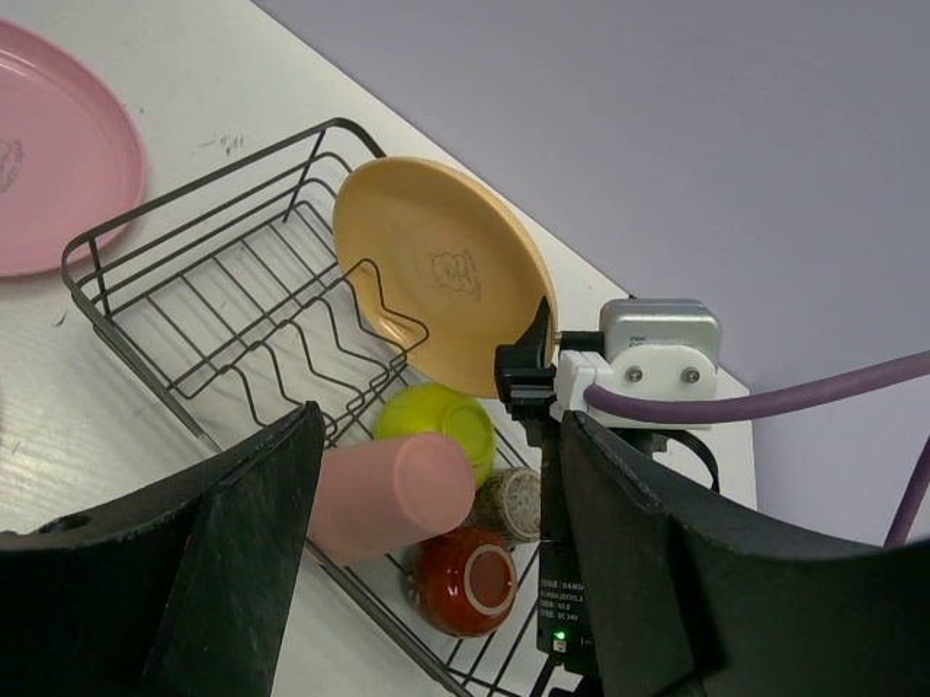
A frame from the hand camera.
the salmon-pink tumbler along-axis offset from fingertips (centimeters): 6.2
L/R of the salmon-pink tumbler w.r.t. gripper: left
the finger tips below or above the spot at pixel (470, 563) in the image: above
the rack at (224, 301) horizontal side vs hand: left
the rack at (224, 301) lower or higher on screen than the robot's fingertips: higher
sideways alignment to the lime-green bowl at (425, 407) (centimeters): left 2.7
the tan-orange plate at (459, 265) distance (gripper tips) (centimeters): 26.8
